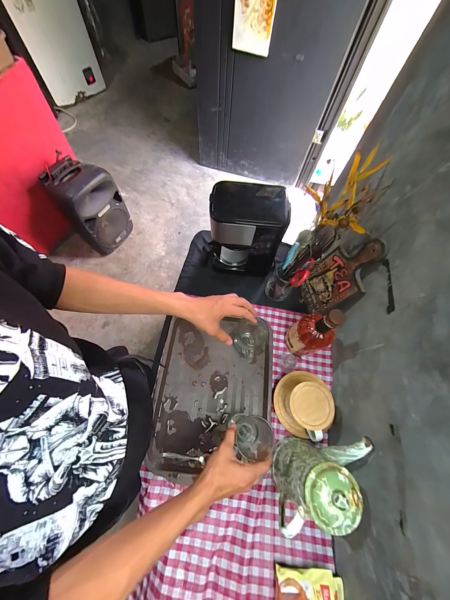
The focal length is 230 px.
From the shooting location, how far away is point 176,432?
56.3 centimetres

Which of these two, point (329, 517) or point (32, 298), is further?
point (329, 517)

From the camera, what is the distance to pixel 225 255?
2.331 ft

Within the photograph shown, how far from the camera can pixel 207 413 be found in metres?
0.587

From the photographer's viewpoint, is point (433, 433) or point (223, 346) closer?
point (433, 433)

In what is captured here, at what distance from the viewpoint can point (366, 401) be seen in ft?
1.530

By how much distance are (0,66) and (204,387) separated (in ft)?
4.348

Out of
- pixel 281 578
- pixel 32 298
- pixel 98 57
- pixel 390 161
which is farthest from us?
pixel 98 57

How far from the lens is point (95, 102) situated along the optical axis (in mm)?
1747

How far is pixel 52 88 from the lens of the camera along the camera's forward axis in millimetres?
1511

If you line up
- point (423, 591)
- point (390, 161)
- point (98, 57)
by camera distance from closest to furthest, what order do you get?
point (423, 591), point (390, 161), point (98, 57)

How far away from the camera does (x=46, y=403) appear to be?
23.4 centimetres

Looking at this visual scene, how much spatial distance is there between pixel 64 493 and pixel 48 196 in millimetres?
1284

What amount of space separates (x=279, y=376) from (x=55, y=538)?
509 millimetres

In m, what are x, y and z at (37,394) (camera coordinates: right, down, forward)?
(-0.187, 0.095, 0.225)

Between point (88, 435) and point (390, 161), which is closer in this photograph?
point (88, 435)

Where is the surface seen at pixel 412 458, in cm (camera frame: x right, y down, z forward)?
(28.8, 24.3, 34.6)

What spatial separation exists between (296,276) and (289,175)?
5.154ft

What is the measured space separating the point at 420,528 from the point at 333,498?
0.362 feet

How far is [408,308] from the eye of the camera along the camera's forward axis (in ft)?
1.344

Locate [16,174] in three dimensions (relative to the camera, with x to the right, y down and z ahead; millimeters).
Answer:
(-943, -568, 1020)

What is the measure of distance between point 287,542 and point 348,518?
0.709 feet

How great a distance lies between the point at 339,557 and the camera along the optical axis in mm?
455
